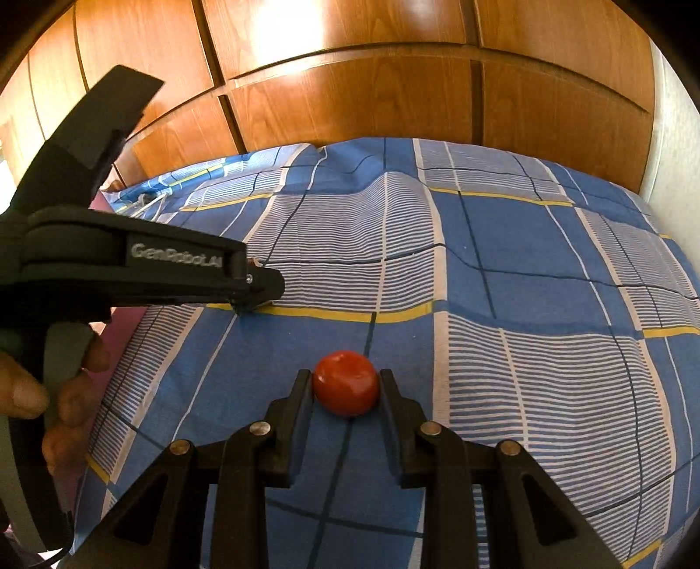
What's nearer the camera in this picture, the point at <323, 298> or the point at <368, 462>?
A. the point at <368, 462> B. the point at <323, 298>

A

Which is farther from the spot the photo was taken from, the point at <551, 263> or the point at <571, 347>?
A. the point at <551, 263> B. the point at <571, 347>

A

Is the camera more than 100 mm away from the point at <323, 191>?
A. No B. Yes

B

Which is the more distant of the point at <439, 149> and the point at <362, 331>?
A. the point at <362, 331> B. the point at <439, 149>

B

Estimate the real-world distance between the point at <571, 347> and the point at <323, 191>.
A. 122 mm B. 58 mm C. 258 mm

C

